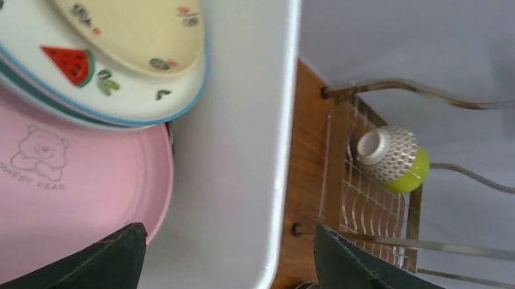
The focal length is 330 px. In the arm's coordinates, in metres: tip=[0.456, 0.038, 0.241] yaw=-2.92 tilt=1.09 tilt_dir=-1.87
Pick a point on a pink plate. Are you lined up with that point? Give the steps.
Pink plate: pixel (56, 185)
Where the gripper would land, going straight down: (93, 210)
Gap right in the picture ≈ -0.026 m
Gap up in the picture ≈ 0.019 m
Picture right, in the arm's axes = (cos(yaw), sin(yaw)) = (cos(-2.92), sin(-2.92)) = (-0.976, -0.220)
Picture up, in the arm's axes = (-sin(yaw), cos(yaw)) = (0.220, -0.976)
Move = gap right × picture right + gap up × picture up = -0.026 × (-0.976, -0.220) + 0.019 × (0.220, -0.976) = (0.030, -0.013) m
Goal = tip + move = (0.456, 0.038) + (0.030, -0.013) = (0.486, 0.025) m
Length of the move = √(0.030² + (-0.013)²) = 0.033 m
Lined up (within 0.02 m)? 0.033 ≥ 0.02, so no
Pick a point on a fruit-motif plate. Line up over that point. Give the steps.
Fruit-motif plate: pixel (13, 16)
Where the gripper would land, going straight down: (93, 210)
Gap right in the picture ≈ -0.060 m
Gap up in the picture ≈ 0.124 m
Picture right, in the arm's axes = (cos(yaw), sin(yaw)) = (cos(-2.92), sin(-2.92)) = (-0.976, -0.220)
Picture up, in the arm's axes = (-sin(yaw), cos(yaw)) = (0.220, -0.976)
Move = gap right × picture right + gap up × picture up = -0.060 × (-0.976, -0.220) + 0.124 × (0.220, -0.976) = (0.086, -0.108) m
Goal = tip + move = (0.456, 0.038) + (0.086, -0.108) = (0.542, -0.070) m
Length of the move = √(0.086² + (-0.108)²) = 0.138 m
Lined up before moving (within 0.02 m)? 0.138 ≥ 0.02, so no
